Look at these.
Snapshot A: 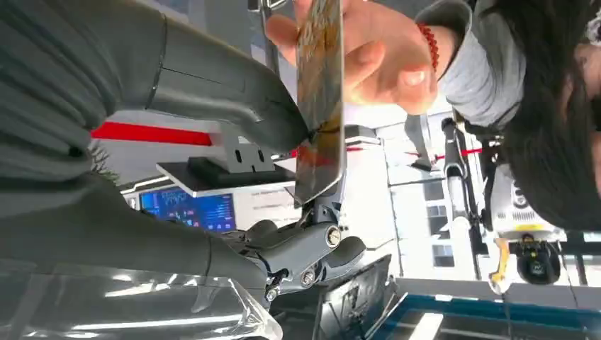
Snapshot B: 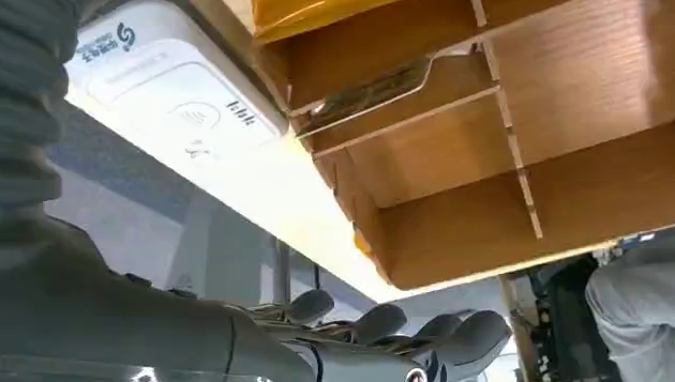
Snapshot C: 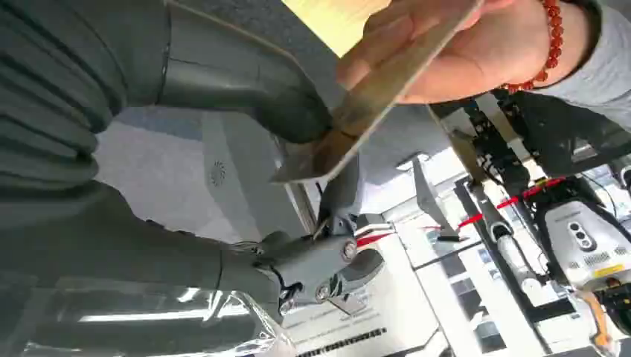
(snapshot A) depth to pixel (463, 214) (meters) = 1.66
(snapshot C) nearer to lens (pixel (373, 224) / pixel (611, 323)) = pixel (611, 323)
